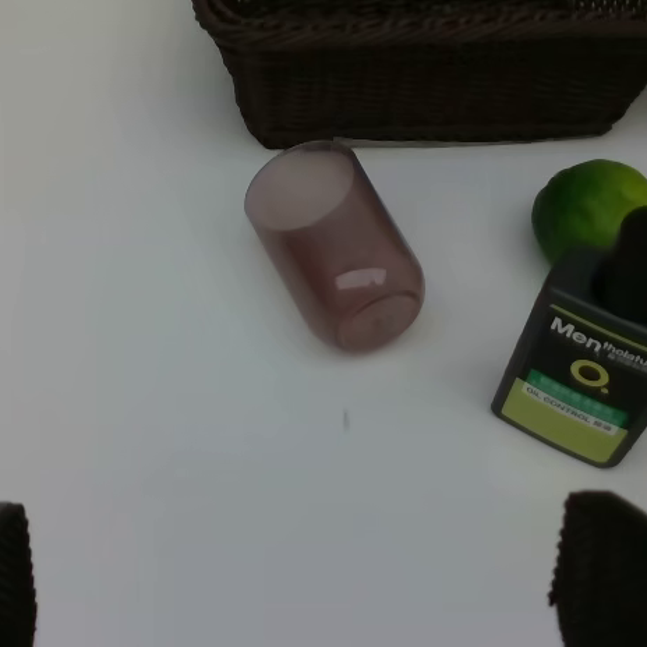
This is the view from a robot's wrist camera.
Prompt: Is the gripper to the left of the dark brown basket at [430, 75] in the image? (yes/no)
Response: Yes

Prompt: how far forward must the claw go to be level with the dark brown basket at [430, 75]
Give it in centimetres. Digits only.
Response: 39.3

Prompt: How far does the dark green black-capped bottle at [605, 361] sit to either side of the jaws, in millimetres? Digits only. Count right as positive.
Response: 133

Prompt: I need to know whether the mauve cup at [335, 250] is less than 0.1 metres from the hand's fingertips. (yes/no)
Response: No

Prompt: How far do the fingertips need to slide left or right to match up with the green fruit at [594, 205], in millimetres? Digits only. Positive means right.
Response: 166

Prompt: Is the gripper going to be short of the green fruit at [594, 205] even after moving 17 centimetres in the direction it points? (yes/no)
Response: Yes

